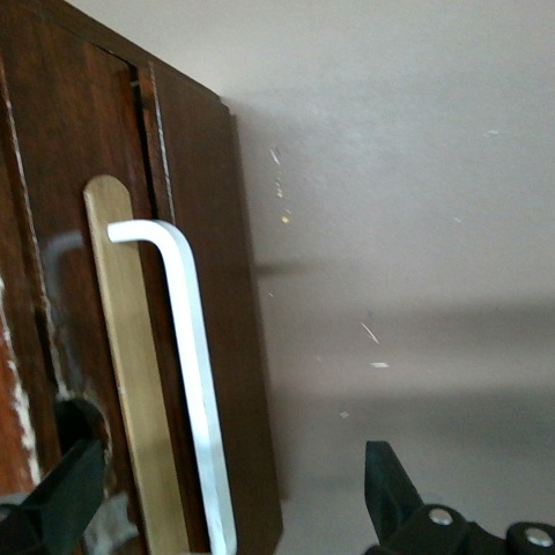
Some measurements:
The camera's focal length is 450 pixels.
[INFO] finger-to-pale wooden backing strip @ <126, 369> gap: 5.6cm
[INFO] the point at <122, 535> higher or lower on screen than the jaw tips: lower
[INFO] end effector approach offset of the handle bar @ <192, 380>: 2.0cm
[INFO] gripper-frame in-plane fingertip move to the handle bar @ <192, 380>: 1.8cm left, 2.1cm up
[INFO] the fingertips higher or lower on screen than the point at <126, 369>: lower
